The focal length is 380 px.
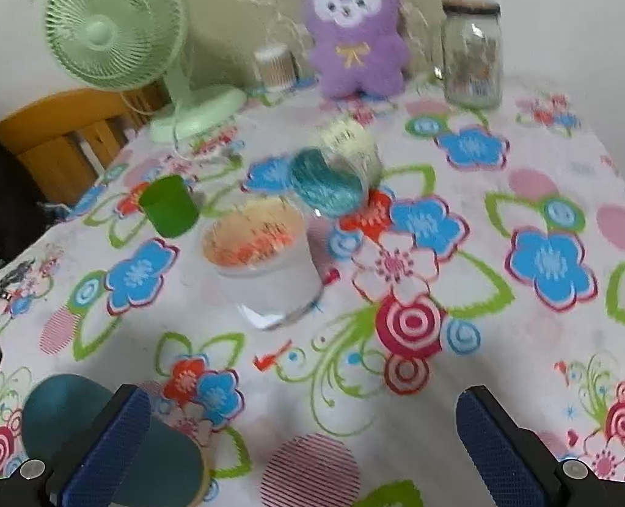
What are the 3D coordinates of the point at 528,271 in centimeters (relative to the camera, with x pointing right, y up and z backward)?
(16.6, -1.1, -25.5)

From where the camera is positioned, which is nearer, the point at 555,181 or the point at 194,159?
the point at 555,181

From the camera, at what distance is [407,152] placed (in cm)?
38.9

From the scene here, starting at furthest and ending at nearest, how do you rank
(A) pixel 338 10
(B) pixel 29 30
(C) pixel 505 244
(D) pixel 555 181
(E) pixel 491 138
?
1. (B) pixel 29 30
2. (A) pixel 338 10
3. (E) pixel 491 138
4. (D) pixel 555 181
5. (C) pixel 505 244

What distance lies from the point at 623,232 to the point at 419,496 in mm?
289

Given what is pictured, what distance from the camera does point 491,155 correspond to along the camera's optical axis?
360mm

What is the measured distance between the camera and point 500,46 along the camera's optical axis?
1.195 ft

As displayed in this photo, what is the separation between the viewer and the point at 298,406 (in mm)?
223

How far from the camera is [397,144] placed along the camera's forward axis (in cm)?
40.2

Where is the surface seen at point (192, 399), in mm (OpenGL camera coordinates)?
(-84, -102, -240)

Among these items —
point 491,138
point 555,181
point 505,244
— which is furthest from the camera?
point 491,138

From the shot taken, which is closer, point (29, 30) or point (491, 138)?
point (491, 138)

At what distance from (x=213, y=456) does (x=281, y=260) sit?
133mm

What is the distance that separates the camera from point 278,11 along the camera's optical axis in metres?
0.518

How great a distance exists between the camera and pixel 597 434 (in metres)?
0.161

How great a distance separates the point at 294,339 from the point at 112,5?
445 mm

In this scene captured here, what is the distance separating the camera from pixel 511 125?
395mm

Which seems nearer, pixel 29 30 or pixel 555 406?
pixel 555 406

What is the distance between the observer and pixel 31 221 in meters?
0.841

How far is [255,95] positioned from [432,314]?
0.497 m

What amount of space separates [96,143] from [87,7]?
0.471 metres

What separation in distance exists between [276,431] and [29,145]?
1003 mm

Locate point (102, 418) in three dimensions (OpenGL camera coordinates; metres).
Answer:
(-0.056, -0.043, -0.081)
